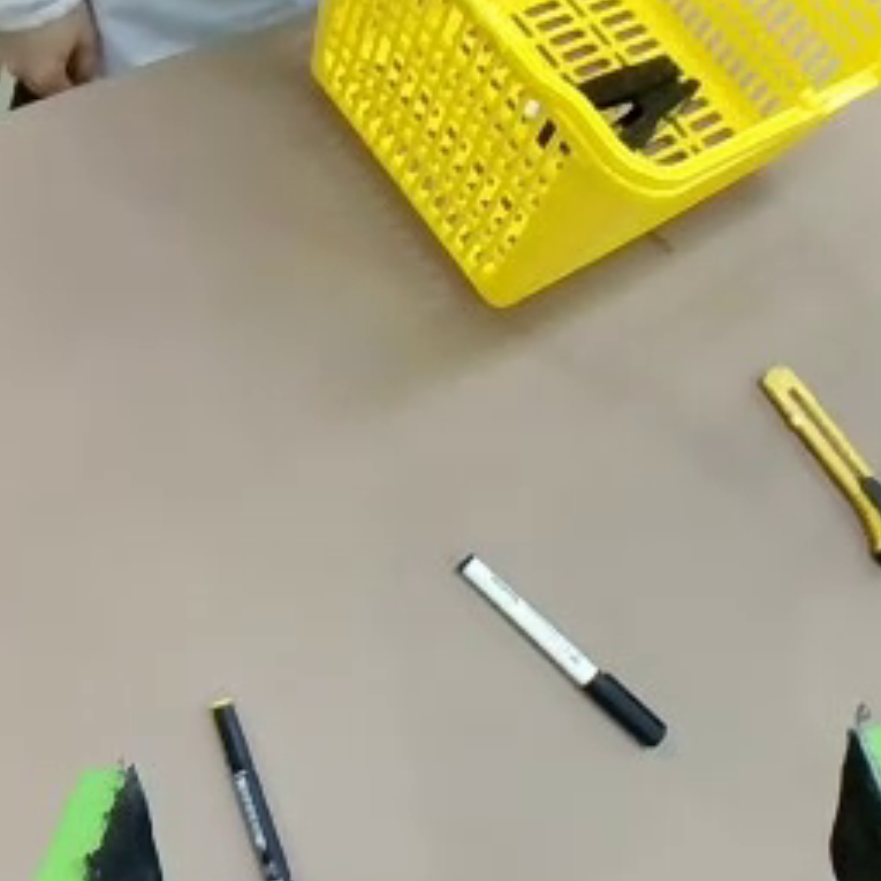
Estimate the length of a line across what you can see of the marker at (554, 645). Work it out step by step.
True span ≈ 13.9 cm
Opposite edges: (461, 561), (661, 741)
Apparent span = √((661 − 461)² + (741 − 561)²) = 269 px
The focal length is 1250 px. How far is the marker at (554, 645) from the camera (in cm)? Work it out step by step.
Distance from the camera = focal length × true span / apparent span = 1250 × 13.9 / 269 = 64.6 cm
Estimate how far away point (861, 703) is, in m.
0.67
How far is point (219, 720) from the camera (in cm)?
54.6
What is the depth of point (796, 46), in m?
0.78
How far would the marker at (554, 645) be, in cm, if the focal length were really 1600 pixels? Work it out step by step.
Distance from the camera = focal length × true span / apparent span = 1600 × 13.9 / 269 = 82.7 cm
